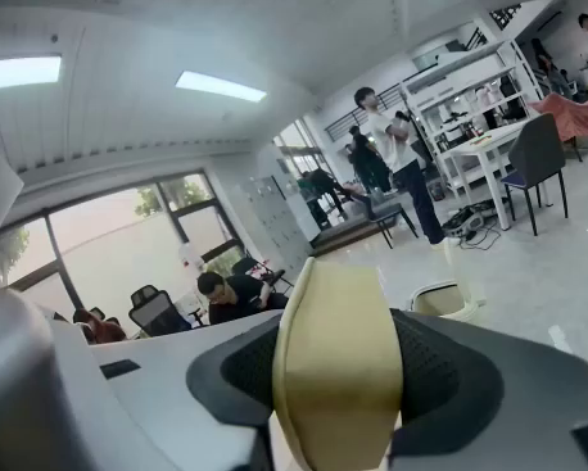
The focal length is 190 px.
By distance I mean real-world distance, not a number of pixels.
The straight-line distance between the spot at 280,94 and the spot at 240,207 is two hundred one centimetres.
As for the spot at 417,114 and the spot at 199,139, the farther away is the spot at 199,139.
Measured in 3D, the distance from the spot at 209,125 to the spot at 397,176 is three hundred centimetres.
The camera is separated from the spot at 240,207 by three hundred thirty-eight centimetres.
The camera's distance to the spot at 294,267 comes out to three hundred forty-four centimetres.
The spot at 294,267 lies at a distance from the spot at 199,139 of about two hundred eighty-four centimetres.
